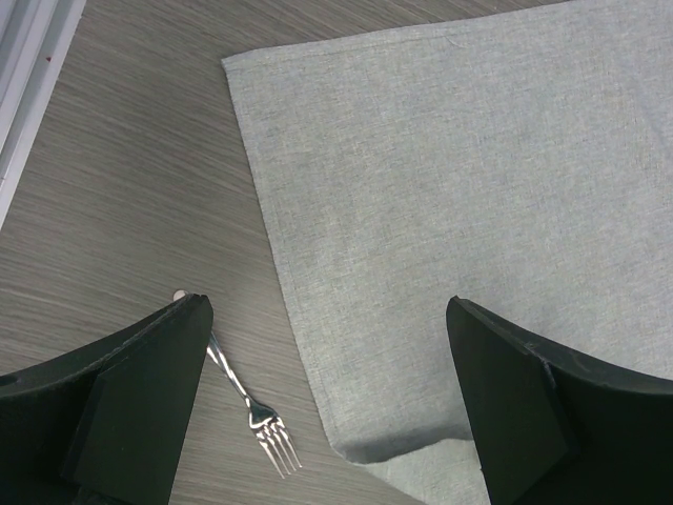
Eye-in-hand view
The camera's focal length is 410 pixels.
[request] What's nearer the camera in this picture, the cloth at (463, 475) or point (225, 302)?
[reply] The nearer one is point (225, 302).
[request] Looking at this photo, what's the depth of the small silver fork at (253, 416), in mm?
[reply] Somewhere near 325 millimeters.
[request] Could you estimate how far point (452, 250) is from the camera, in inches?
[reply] 13.7 inches or so.
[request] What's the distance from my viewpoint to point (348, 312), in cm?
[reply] That's 33.4 centimeters.
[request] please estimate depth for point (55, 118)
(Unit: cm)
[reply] About 27.5 centimeters from the camera.
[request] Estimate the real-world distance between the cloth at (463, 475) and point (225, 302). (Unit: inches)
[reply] It comes to 10.5 inches.
